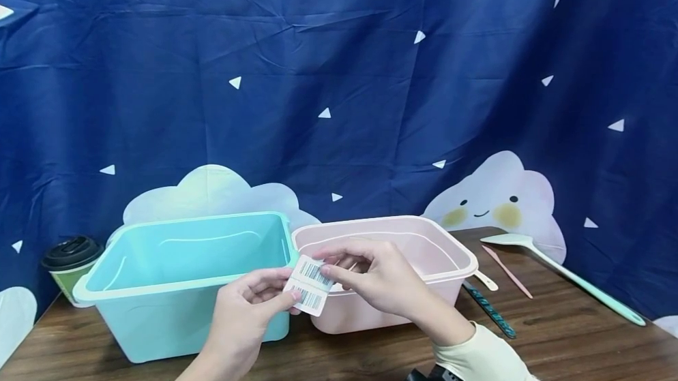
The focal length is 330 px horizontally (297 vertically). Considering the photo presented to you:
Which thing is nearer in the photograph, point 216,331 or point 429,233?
point 216,331

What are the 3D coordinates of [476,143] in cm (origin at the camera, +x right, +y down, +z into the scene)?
(27.9, -10.7, 68.4)

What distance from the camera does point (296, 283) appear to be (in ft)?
1.208

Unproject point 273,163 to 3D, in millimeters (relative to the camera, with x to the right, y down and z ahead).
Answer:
(-132, -59, 653)

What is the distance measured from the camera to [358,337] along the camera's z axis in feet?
1.724

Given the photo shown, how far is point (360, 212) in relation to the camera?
0.742 meters

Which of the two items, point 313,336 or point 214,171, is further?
point 214,171

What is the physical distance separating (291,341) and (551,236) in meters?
0.600

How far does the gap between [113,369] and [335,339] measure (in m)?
0.335

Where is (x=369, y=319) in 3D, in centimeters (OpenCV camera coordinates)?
(4.7, 22.5, 50.9)

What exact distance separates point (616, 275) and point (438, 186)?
35.4 centimetres

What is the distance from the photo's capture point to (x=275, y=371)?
0.448 meters

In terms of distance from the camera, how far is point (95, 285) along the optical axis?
432mm

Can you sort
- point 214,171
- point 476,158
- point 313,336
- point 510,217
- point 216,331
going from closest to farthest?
point 216,331 < point 313,336 < point 214,171 < point 476,158 < point 510,217

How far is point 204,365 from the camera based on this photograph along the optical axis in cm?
28.8

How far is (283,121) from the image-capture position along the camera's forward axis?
2.011 feet

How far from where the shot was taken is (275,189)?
2.208ft

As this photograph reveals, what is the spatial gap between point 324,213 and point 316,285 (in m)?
0.370

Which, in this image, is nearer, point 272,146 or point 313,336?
point 313,336

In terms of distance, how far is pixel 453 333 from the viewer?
31.9 cm

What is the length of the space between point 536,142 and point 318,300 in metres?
0.617

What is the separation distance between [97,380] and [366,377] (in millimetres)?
383

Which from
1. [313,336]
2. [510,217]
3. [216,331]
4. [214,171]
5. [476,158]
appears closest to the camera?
[216,331]
